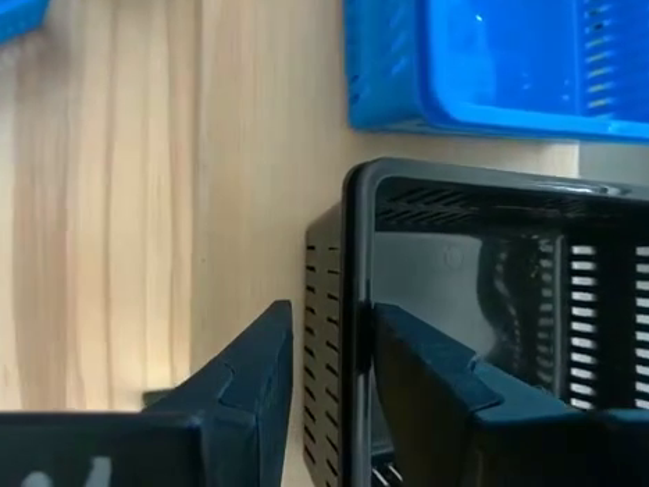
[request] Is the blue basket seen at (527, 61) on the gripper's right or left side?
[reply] Right, as far as I can tell.
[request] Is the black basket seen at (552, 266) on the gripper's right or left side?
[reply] Right, as far as I can tell.
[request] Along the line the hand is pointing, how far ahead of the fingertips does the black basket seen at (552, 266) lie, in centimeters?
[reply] Looks like 9.1 centimeters.
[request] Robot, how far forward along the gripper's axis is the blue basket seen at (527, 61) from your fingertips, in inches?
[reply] About 5.2 inches, forward only.
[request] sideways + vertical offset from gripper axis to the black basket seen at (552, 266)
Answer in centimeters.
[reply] You'd move 10.6 centimeters right and 2.8 centimeters down.
